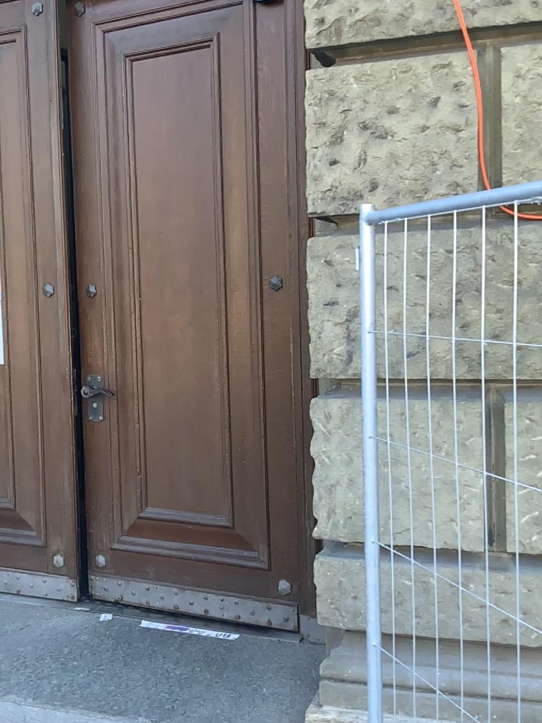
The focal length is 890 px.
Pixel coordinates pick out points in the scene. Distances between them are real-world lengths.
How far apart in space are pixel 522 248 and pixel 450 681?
131cm

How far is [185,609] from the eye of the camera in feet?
12.9

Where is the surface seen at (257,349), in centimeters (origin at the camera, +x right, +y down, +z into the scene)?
(-6, -5, 373)

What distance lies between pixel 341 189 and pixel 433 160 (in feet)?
0.92

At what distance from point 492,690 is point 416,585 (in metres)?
0.36

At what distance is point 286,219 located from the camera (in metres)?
3.61

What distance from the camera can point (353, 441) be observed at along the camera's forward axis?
278 cm

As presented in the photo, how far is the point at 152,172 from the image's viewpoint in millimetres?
3881

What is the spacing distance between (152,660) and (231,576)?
21.7 inches

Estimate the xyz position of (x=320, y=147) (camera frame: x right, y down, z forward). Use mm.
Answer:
(150, -650, 2702)

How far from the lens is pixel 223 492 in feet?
12.7

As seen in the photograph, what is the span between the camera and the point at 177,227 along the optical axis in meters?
3.85

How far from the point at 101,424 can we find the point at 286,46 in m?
1.86

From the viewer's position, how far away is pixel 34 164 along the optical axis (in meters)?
4.03

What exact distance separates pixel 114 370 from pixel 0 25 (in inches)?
67.0

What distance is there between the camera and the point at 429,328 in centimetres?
266

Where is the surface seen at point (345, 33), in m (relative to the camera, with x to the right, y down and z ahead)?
(0.22, -0.98, 2.66)

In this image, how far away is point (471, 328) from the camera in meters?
2.59
